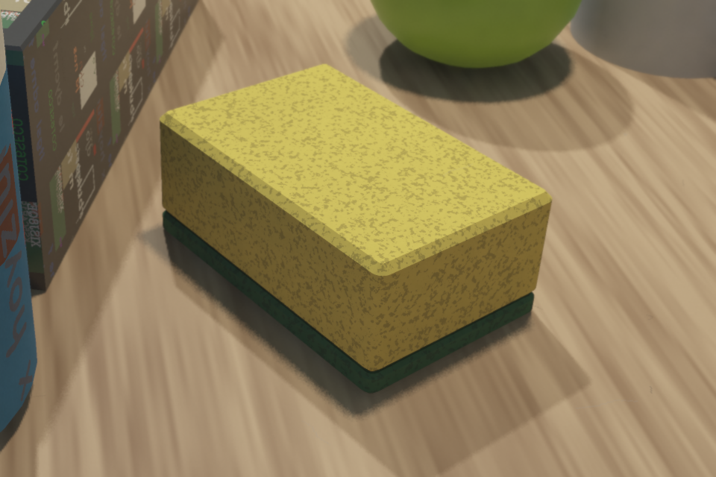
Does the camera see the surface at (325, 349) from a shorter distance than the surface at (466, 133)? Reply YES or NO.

YES.

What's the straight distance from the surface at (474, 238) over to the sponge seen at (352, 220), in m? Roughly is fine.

approx 0.03 m

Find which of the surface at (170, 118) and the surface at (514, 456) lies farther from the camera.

The surface at (170, 118) is further away.

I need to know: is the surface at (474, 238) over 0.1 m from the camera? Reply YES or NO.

YES.

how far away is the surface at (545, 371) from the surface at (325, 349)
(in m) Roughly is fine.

Roughly 0.06 m in a straight line.

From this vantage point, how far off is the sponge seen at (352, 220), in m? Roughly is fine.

It's about 0.28 m away.

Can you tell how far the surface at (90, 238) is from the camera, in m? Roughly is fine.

0.33 m, roughly.

